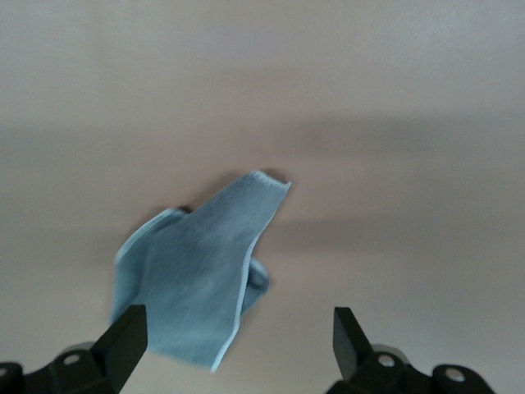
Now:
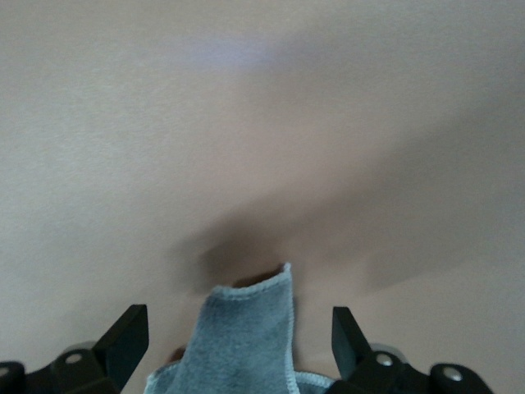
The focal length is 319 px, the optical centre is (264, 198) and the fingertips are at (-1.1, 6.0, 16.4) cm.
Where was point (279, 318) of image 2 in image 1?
[267, 210]
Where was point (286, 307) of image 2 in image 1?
[276, 206]
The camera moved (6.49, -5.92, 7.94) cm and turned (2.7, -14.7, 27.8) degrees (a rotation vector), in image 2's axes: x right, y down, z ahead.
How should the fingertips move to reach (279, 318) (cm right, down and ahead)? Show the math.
Same point in image 1: (267, 210)
Lens distortion: small
Without the rotation = (267, 210) rotated by (-2.7, 14.7, -27.8) degrees = (357, 202)
Shift in y = 202 − 318 = -116 px
Pixels from centre = 202 − 198 = 4 px
Depth = (focal length × move down − pixels from centre × move ahead) / shift = (319 × (-5.92) − 4 × 7.94) / (-116) = (-1888.48 − 31.76) / (-116) = -1920.24 / (-116) = 16.6 cm
Right of the camera = (x − centre x) × depth / focal length = (279 − 264) × 16.6 / 319 = 0.8 cm
Down from the camera = (y − centre y) × depth / focal length = (318 − 198) × 16.6 / 319 = 6.2 cm
From the fingertips = (right, down, depth) − fingertips = (0.8, 6.2, 16.6) − (-1.1, 6.0, 16.4) = (1.9, 0.2, 0.2) cm
Would closing now pinch that exact spot? yes
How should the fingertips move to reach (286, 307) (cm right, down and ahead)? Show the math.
Same point in image 1: (276, 206)
Lens distortion: small
Without the rotation = (276, 206) rotated by (-2.7, 14.7, -27.8) degrees = (364, 194)
Shift in y = 194 − 307 = -113 px
Pixels from centre = 194 − 198 = -4 px
Depth = (focal length × move down − pixels from centre × move ahead) / shift = (319 × (-5.92) − (-4) × 7.94) / (-113) = (-1888.48 − (-31.76)) / (-113) = -1856.72 / (-113) = 16.4 cm
Right of the camera = (x − centre x) × depth / focal length = (286 − 264) × 16.4 / 319 = 1.1 cm
Down from the camera = (y − centre y) × depth / focal length = (307 − 198) × 16.4 / 319 = 5.6 cm
From the fingertips = (right, down, depth) − fingertips = (1.1, 5.6, 16.4) − (-1.1, 6.0, 16.4) = (2.2, -0.4, 0.0) cm
Would closing now pinch that exact spot? maybe
